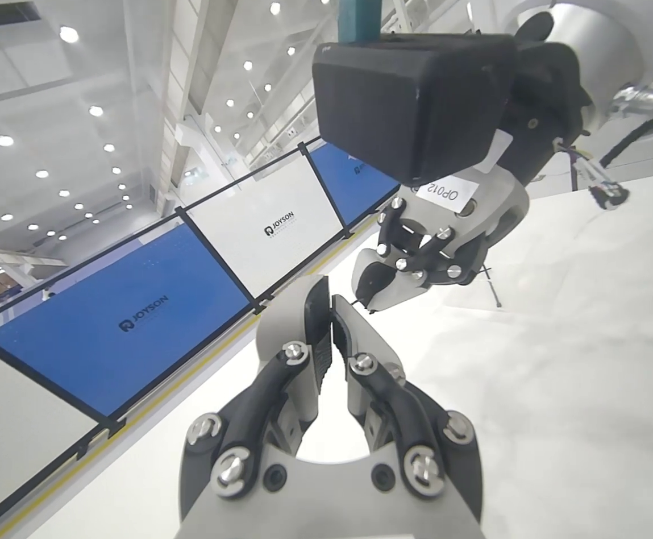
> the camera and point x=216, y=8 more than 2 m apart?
Yes.
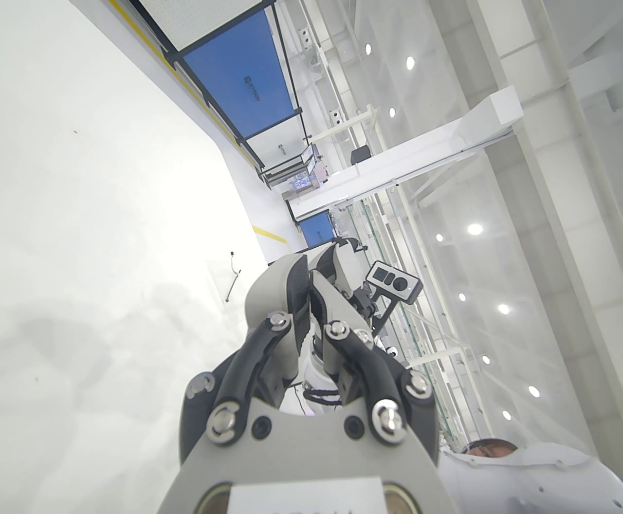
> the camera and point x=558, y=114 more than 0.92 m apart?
Yes.
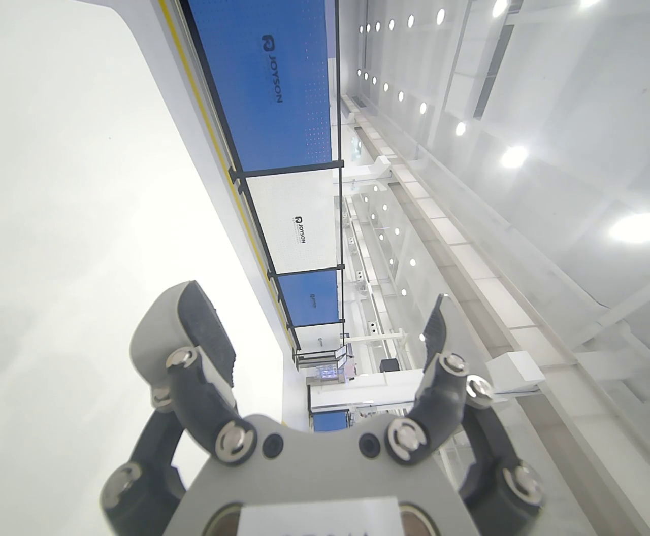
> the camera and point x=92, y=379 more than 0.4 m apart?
No.
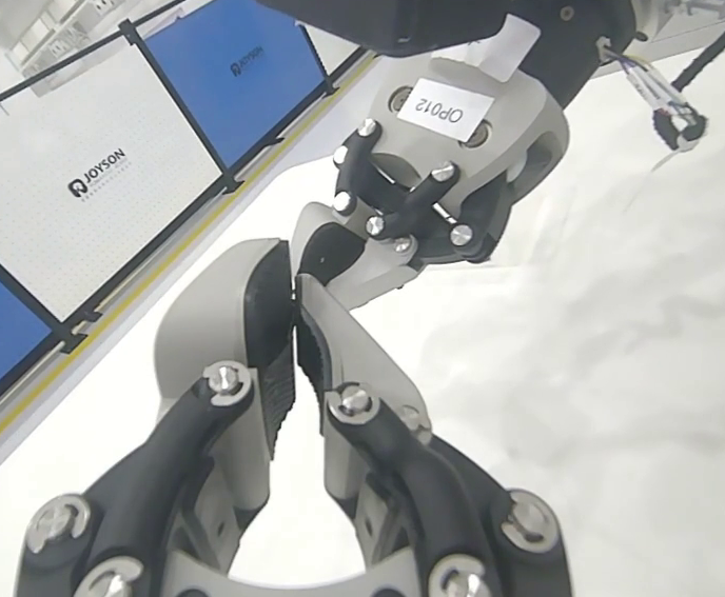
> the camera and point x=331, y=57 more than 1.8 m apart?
Yes.
